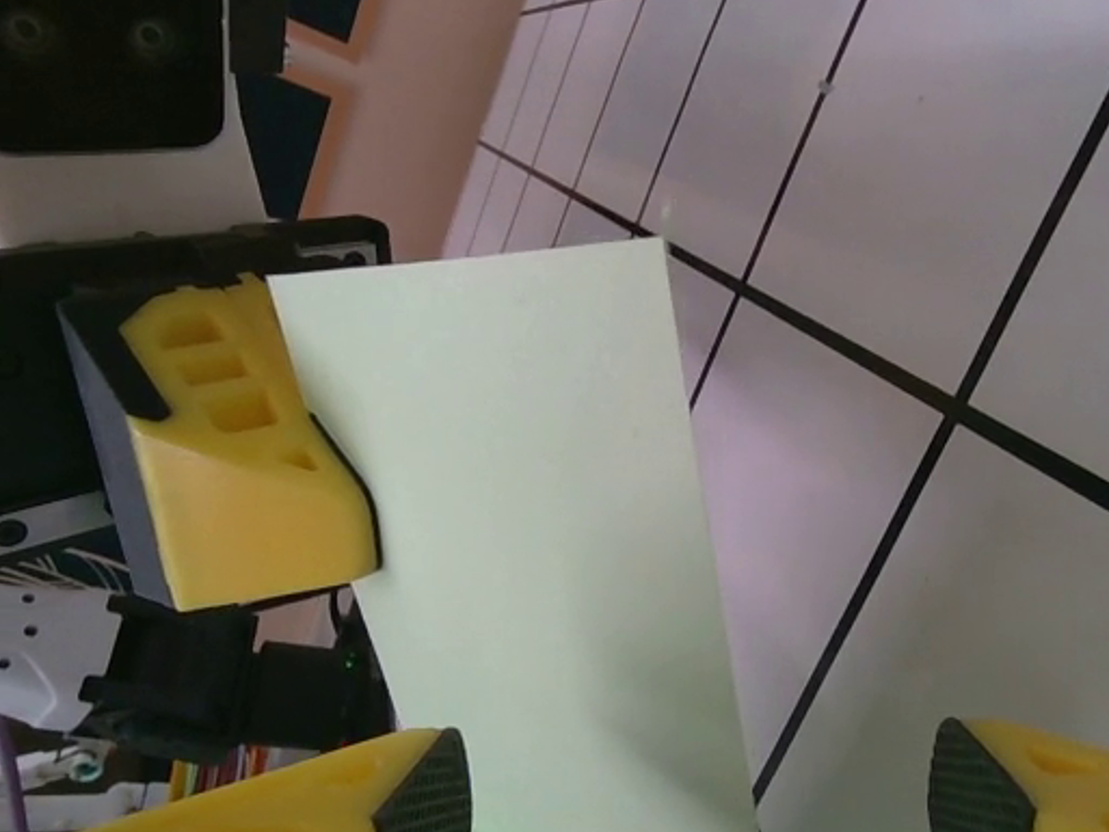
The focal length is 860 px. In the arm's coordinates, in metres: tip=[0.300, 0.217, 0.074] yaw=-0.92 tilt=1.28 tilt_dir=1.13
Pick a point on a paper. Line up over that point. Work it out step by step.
Paper: at (459, 435)
Where the gripper would land: (1077, 817)
Error right in the picture ≈ -0.010 m
Error up in the picture ≈ 0.039 m
Picture right, in the arm's axes = (cos(yaw), sin(yaw)) = (cos(-0.92), sin(-0.92)) = (0.606, -0.796)
Picture up, in the arm's axes = (-sin(yaw), cos(yaw)) = (0.796, 0.606)
Move = error right × picture right + error up × picture up = -0.010 × (0.606, -0.796) + 0.039 × (0.796, 0.606) = (0.025, 0.032) m
Target = tip + move = (0.300, 0.217) + (0.025, 0.032) = (0.325, 0.249) m
Distance to move = √(0.025² + 0.032²) = 0.041 m
Lined up to begin with (within 0.02 m)? 0.041 ≥ 0.02, so no
